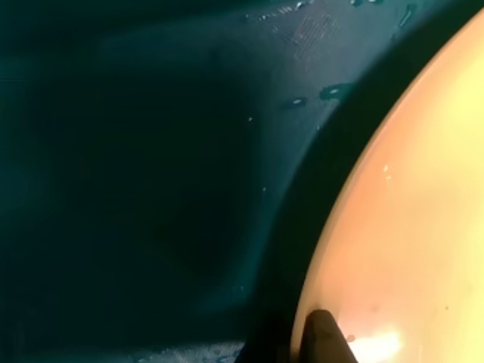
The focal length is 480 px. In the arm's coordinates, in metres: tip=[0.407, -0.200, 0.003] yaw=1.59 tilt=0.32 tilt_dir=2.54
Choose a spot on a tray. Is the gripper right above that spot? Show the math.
Tray: at (43, 163)
Where the gripper would land: (287, 321)
Error right in the image ≈ -0.044 m
Error up in the image ≈ 0.035 m
Image right, in the arm's axes = (cos(yaw), sin(yaw)) = (cos(1.59), sin(1.59)) = (-0.019, 1.000)
Image up, in the arm's axes = (-sin(yaw), cos(yaw)) = (-1.000, -0.019)
Move = error right * image right + error up * image up = -0.044 * (-0.019, 1.000) + 0.035 * (-1.000, -0.019) = (-0.034, -0.045) m
Target = tip + move = (0.407, -0.200) + (-0.034, -0.045) = (0.373, -0.245) m
Distance to move = sqrt((-0.034)^2 + (-0.045)^2) = 0.056 m
Lined up (within 0.02 m)? 0.056 >= 0.02, so no
